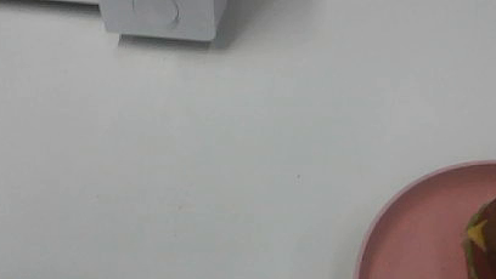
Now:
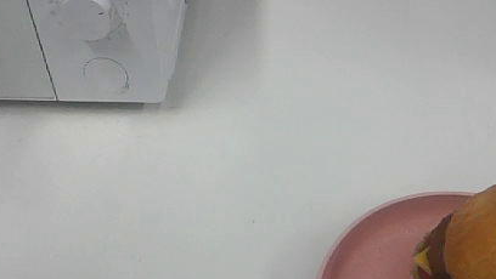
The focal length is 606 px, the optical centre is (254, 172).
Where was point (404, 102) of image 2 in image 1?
[471, 56]
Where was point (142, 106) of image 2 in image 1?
[192, 43]
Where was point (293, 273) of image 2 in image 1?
[336, 233]
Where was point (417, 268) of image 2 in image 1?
[470, 242]
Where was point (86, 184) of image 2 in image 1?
[130, 123]
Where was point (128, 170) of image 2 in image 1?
[173, 110]
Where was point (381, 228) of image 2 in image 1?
[434, 194]
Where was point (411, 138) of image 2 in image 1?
[475, 97]
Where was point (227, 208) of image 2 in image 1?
[273, 158]
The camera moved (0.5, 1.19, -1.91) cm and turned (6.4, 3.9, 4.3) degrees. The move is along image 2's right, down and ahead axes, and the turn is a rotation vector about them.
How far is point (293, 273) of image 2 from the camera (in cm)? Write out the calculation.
In image 1: (336, 233)
Lens distortion: small
Without the rotation = (336, 233) rotated by (-6.4, -3.9, -4.3) degrees = (302, 297)
Disparity in y = 297 − 273 = 24 px
Pixels from centre = 297 − 172 = 125 px
Depth = (focal length × move down − pixels from centre × move ahead) / disparity = (606 × 1.19 − 125 × (-1.91)) / 24 = (721.14 − (-238.75)) / 24 = 959.89 / 24 = 40.0 cm
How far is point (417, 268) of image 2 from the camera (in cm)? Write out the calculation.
In image 1: (470, 242)
Lens distortion: small
Without the rotation = (470, 242) rotated by (-6.4, -3.9, -4.3) degrees = (435, 294)
Disparity in y = 294 − 268 = 26 px
Pixels from centre = 294 − 172 = 122 px
Depth = (focal length × move down − pixels from centre × move ahead) / disparity = (606 × 1.19 − 122 × (-1.91)) / 26 = (721.14 − (-233.02)) / 26 = 954.16 / 26 = 36.7 cm
